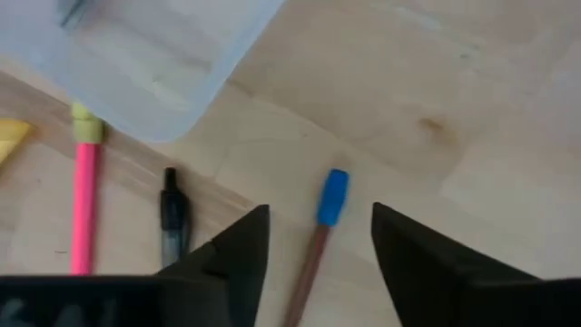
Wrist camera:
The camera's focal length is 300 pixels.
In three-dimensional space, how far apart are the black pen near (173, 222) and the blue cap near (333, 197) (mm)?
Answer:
76 mm
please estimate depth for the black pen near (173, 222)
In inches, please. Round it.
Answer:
5 in
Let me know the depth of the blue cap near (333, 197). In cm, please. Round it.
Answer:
14 cm
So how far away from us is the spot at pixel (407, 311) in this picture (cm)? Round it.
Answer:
8 cm
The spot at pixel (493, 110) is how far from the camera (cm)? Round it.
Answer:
13 cm
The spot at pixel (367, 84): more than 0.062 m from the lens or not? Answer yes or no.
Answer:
yes
